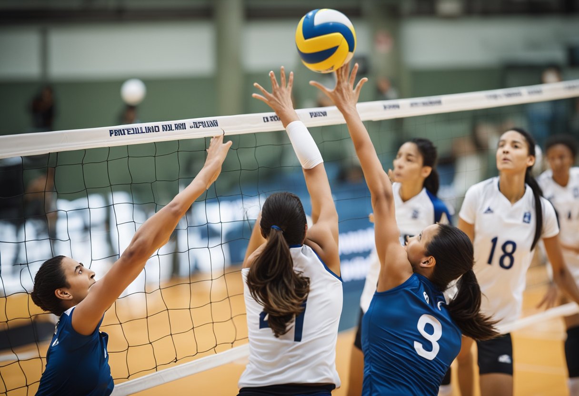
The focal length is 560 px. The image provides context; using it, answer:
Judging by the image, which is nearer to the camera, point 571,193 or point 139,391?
point 139,391

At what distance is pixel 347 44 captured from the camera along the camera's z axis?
10.7ft

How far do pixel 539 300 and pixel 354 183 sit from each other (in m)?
3.24

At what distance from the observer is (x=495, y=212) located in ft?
12.4

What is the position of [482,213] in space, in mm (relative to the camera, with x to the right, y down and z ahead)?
(1309, 105, 3820)

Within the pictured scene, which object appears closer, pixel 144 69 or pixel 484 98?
pixel 484 98

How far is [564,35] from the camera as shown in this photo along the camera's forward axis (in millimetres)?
14836

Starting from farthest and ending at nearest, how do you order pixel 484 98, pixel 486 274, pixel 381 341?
pixel 484 98 > pixel 486 274 > pixel 381 341

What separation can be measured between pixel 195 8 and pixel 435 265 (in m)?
11.3

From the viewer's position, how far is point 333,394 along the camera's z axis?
4977 mm

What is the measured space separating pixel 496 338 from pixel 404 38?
37.1 ft

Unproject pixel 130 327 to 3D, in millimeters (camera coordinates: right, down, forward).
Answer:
(-1967, 1601, 6980)

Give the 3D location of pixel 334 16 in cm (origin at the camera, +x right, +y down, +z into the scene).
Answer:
(26, -105, 325)

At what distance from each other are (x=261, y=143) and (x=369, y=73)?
10.5 feet

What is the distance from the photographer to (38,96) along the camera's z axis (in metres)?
10.4

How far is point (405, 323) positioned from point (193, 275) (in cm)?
744

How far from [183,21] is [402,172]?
392 inches

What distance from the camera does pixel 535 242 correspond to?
149 inches

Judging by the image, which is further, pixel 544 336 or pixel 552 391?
pixel 544 336

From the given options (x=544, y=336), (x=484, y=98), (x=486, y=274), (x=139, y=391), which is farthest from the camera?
(x=544, y=336)

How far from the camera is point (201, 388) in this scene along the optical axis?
5.06m

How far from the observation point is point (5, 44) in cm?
1130

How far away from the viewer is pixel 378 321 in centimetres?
250
